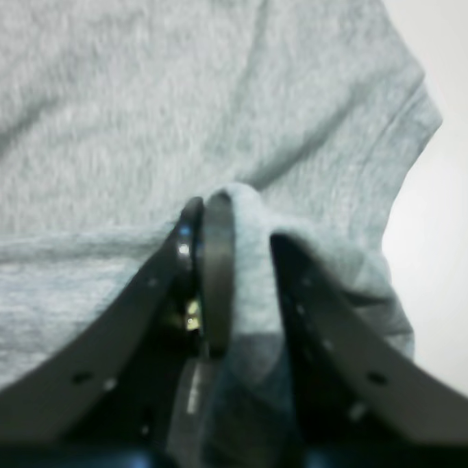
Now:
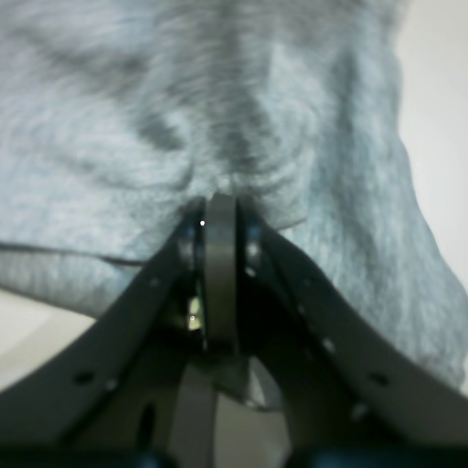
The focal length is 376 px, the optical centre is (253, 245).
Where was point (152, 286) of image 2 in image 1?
on the gripper
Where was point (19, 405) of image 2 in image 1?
on the gripper
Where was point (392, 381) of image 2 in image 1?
on the gripper
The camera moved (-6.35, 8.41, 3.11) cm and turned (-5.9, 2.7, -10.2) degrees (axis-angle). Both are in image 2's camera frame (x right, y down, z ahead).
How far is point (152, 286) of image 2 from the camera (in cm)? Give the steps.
Same point in image 1: it moves with the camera, so can't triangulate
Depth ≈ 8.3 cm
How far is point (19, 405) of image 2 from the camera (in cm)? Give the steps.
Same point in image 1: it moves with the camera, so can't triangulate
Depth ≈ 5.2 cm
